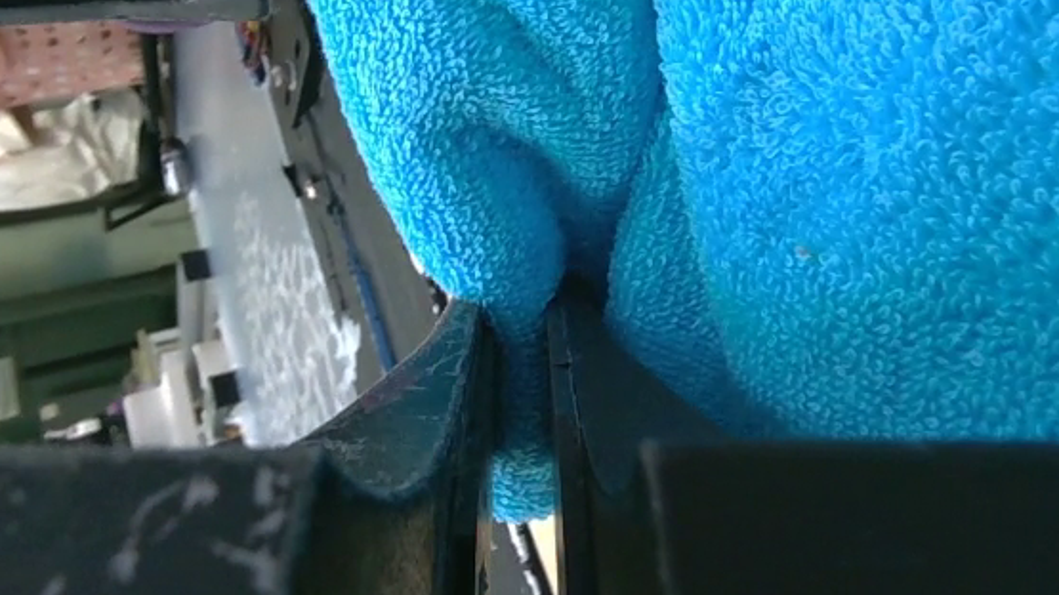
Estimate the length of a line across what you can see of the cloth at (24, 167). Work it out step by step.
Actual size ~ 28.9 cm
Edge pixels: (18, 125), (31, 208)
Size in the image = sqrt((31 - 18)**2 + (208 - 125)**2) = 84 px
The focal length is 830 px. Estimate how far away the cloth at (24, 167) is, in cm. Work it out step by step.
Depth = focal length * actual size / size in the image = 830 * 28.9 / 84 = 285.6 cm
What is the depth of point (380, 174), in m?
0.12
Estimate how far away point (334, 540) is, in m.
0.04
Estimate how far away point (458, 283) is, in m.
0.12
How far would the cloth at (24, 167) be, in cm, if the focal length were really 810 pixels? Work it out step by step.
Depth = focal length * actual size / size in the image = 810 * 28.9 / 84 = 278.7 cm
